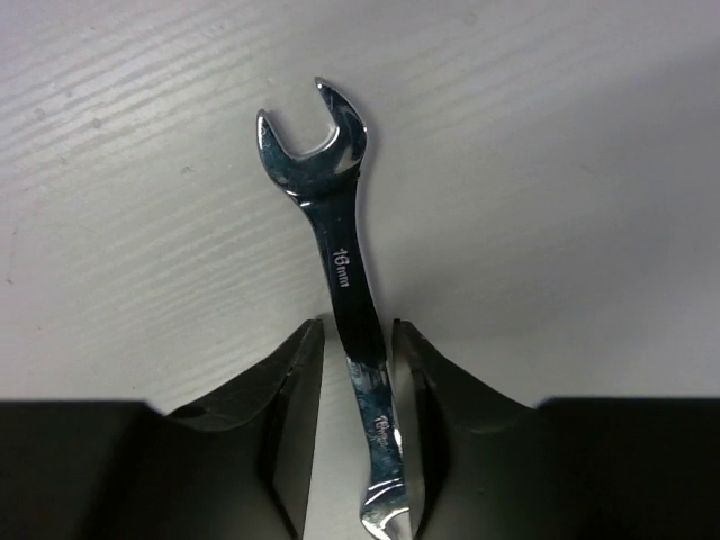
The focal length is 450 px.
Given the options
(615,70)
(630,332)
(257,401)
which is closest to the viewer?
(257,401)

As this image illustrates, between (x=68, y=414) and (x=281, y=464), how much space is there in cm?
4.5

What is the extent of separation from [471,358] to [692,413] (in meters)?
0.120

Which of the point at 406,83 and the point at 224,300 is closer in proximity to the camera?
the point at 406,83

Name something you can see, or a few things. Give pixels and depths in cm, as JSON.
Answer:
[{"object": "table", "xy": [563, 169], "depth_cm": 13.1}, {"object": "wrench", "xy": [338, 214], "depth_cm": 13.4}]

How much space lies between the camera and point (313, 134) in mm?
130

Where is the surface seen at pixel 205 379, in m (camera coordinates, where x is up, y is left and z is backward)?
(-0.039, 0.053, -0.156)

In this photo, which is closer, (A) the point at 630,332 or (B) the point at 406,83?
(B) the point at 406,83

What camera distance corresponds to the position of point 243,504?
59 millimetres

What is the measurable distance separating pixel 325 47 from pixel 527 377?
0.123 metres

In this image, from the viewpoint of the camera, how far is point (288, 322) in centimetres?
14.8

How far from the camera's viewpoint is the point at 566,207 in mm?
134

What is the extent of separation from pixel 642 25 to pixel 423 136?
0.065m

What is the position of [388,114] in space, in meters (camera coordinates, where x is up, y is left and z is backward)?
(0.044, -0.009, -0.127)

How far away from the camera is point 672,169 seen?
130 millimetres

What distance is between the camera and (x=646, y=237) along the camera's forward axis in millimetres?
136

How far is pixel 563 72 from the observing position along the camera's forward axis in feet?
0.404

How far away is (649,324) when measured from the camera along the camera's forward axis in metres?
0.144
